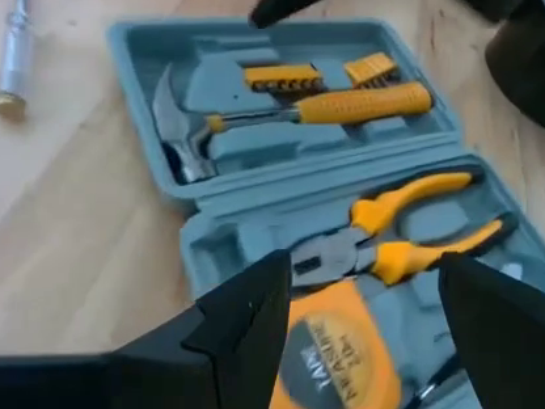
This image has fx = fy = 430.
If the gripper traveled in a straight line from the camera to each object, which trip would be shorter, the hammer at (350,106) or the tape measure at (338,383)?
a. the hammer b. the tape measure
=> b.
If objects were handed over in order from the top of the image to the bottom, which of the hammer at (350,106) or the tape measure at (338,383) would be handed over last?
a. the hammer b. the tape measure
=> b.
